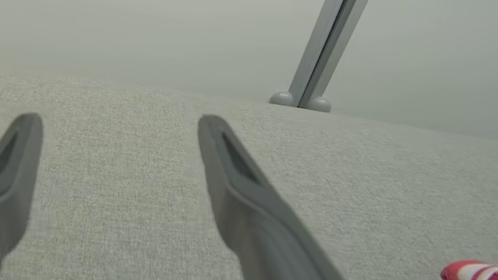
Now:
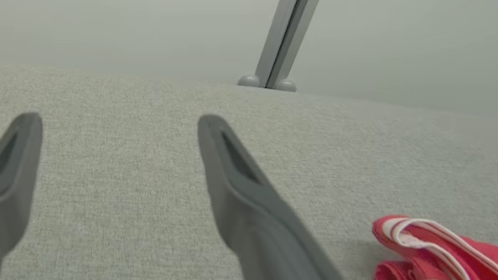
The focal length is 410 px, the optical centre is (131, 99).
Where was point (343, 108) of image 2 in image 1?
[391, 134]
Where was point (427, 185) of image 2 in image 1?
[486, 224]
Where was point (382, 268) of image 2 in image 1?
out of view
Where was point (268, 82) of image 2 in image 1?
[301, 100]
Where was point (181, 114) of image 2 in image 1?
hidden
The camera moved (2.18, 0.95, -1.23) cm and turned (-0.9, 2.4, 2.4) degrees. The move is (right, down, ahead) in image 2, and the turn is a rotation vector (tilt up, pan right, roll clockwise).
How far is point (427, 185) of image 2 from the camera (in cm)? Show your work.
Same point in image 1: (486, 224)
Lens distortion: too large to triangulate
Depth by eye ≈ 32.5 cm
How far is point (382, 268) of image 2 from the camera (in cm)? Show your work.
Same point in image 1: out of view, so can't triangulate
Depth by eye ≈ 23.7 cm
